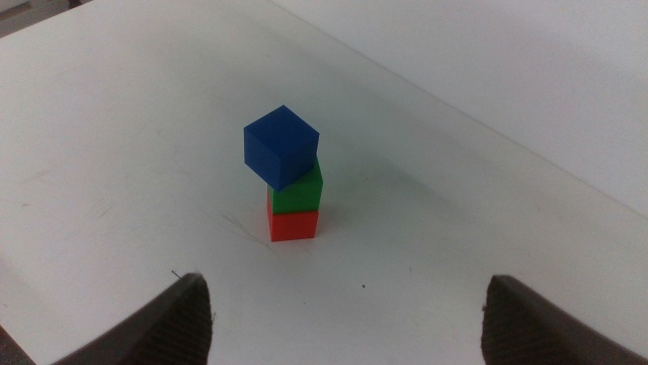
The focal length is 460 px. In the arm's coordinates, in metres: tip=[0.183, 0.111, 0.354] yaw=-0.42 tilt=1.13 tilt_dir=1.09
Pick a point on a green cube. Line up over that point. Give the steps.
Green cube: pixel (299, 191)
Where the gripper would land: below the image
Error right in the image ≈ -0.002 m
Error up in the image ≈ 0.259 m
Image right, in the arm's axes = (cos(yaw), sin(yaw)) = (cos(-0.42), sin(-0.42)) = (0.913, -0.408)
Image up, in the arm's axes = (-sin(yaw), cos(yaw)) = (0.408, 0.913)
Move = error right · image right + error up · image up = -0.002 · (0.913, -0.408) + 0.259 · (0.408, 0.913) = (0.104, 0.237) m
Goal = tip + move = (0.183, 0.111) + (0.104, 0.237) = (0.287, 0.348) m
Length of the move = √(0.104² + 0.237²) = 0.259 m
Lined up before the move (within 0.02 m)? 0.259 ≥ 0.02, so no
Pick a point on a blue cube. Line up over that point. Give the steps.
Blue cube: pixel (281, 145)
Where the gripper would land: below the image
Error right in the image ≈ -0.023 m
Error up in the image ≈ 0.257 m
Image right, in the arm's axes = (cos(yaw), sin(yaw)) = (cos(-0.42), sin(-0.42)) = (0.913, -0.408)
Image up, in the arm's axes = (-sin(yaw), cos(yaw)) = (0.408, 0.913)
Move = error right · image right + error up · image up = -0.023 · (0.913, -0.408) + 0.257 · (0.408, 0.913) = (0.084, 0.244) m
Goal = tip + move = (0.183, 0.111) + (0.084, 0.244) = (0.267, 0.355) m
Length of the move = √(0.084² + 0.244²) = 0.258 m
Lined up before the move (within 0.02 m)? 0.258 ≥ 0.02, so no
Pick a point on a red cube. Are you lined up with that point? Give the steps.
Red cube: pixel (294, 223)
Where the gripper would land: below the image
Error right in the image ≈ -0.002 m
Error up in the image ≈ 0.259 m
Image right, in the arm's axes = (cos(yaw), sin(yaw)) = (cos(-0.42), sin(-0.42)) = (0.913, -0.408)
Image up, in the arm's axes = (-sin(yaw), cos(yaw)) = (0.408, 0.913)
Move = error right · image right + error up · image up = -0.002 · (0.913, -0.408) + 0.259 · (0.408, 0.913) = (0.104, 0.237) m
Goal = tip + move = (0.183, 0.111) + (0.104, 0.237) = (0.287, 0.348) m
Length of the move = √(0.104² + 0.237²) = 0.259 m
Lined up (within 0.02 m)? 0.259 ≥ 0.02, so no
